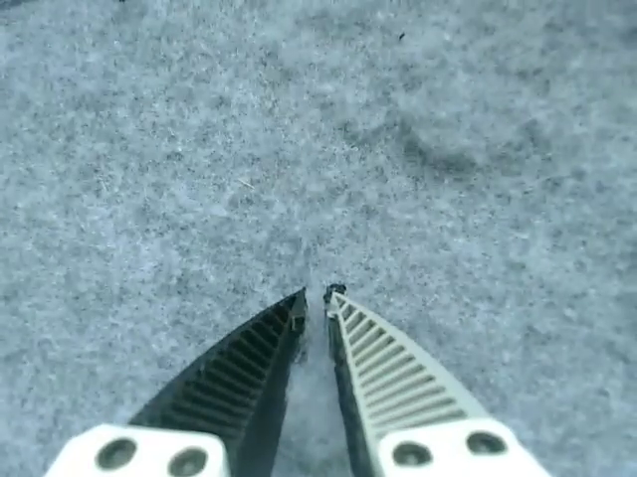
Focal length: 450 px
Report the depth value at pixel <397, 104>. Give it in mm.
Depth: 135 millimeters.
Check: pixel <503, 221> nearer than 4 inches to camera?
Nope.
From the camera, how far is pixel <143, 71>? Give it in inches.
Roughly 5.9 inches from the viewpoint.
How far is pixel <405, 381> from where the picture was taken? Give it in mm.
It's roughly 95 millimeters from the lens.
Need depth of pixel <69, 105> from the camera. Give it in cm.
15.5 centimeters or so.
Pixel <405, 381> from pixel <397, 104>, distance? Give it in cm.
Looks like 8.1 centimeters.
